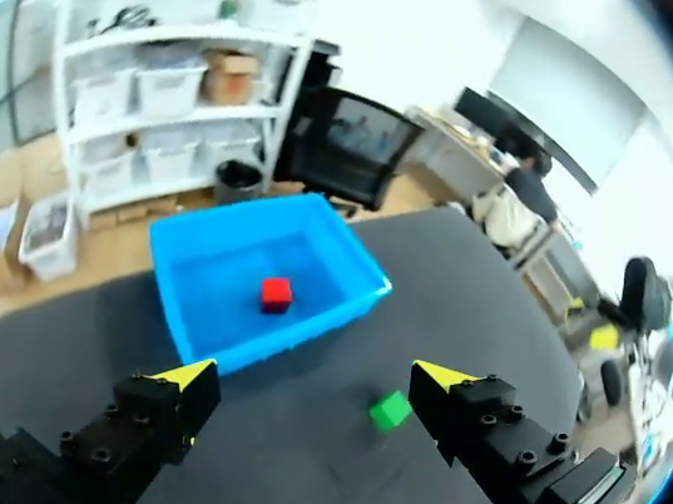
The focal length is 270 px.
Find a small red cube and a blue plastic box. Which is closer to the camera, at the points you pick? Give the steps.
Small red cube: at (276, 291), depth: about 28.7 cm
Blue plastic box: at (216, 255), depth: about 32.5 cm
Compare the depths: 28.7 < 32.5
Closer: small red cube
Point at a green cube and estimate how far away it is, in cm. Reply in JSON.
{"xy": [387, 414], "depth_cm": 23.5}
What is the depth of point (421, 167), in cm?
289.0
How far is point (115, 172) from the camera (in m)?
0.942
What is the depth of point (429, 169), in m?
2.933
